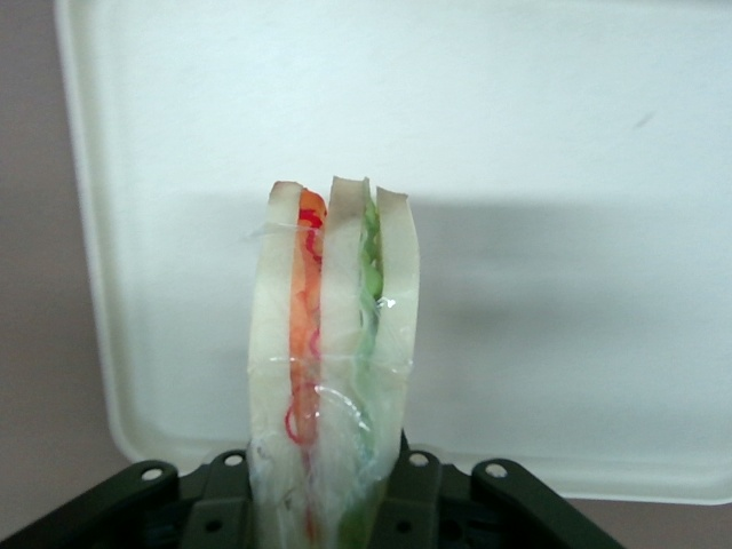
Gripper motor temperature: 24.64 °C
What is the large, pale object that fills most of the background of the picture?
A white tray
Give me the direct distance from the sandwich seen at column 332, row 378 to point column 243, row 141. Roughly is fine.
15cm.
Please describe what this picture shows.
A black gripper is holding a sandwich in clear plastic wrap, with orange and green fillings, above a white tray on a brownish-grey surface.
How far back from the lens is point column 259, row 211? Roughly is fine.
22cm.
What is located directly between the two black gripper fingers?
A wrapped sandwich
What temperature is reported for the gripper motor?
24.64 °C
